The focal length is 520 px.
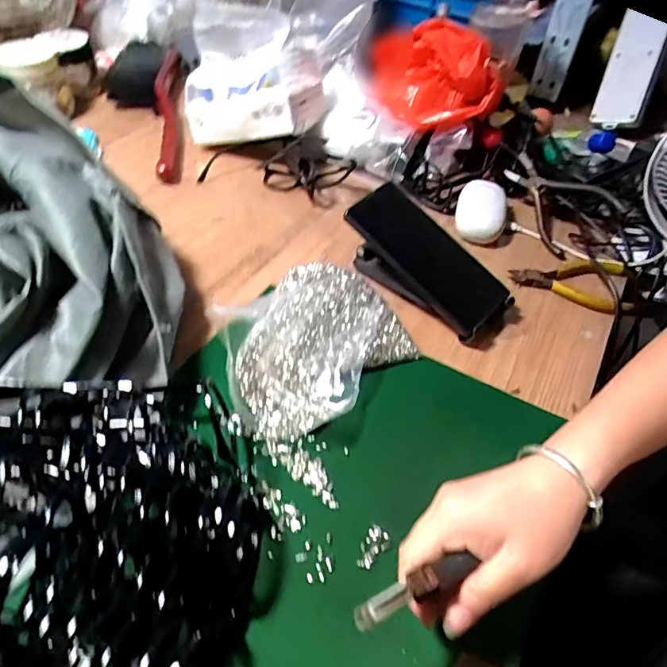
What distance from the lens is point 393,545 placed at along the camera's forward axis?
1.129 feet

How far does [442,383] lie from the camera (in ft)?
1.456

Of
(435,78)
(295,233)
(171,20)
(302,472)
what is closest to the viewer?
(302,472)

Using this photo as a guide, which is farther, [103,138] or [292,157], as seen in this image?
[103,138]

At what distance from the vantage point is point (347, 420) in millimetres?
404

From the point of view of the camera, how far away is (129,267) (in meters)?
0.406

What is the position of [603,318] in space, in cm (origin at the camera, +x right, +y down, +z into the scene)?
(27.0, -1.5, 51.4)

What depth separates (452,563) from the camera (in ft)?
0.910

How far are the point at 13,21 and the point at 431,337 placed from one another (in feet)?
2.573

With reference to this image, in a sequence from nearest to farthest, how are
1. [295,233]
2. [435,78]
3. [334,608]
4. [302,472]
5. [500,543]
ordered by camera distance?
[500,543]
[334,608]
[302,472]
[295,233]
[435,78]

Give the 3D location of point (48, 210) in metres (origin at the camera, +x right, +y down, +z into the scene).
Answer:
(-0.224, -0.097, 0.406)

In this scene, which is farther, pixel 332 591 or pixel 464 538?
pixel 332 591

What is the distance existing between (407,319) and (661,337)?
223 millimetres

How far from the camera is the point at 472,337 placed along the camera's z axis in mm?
460

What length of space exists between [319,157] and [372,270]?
184mm

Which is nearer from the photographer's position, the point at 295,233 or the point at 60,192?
the point at 60,192

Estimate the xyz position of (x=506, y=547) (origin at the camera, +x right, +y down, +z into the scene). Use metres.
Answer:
(0.091, 0.112, 0.270)

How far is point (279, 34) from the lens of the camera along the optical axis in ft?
1.867

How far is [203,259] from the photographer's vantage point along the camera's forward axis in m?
0.546

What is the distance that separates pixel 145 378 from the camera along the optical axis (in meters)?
0.399

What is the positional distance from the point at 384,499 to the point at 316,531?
5.3 cm

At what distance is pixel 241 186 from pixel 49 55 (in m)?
0.341

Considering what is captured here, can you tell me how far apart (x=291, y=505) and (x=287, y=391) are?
93 millimetres
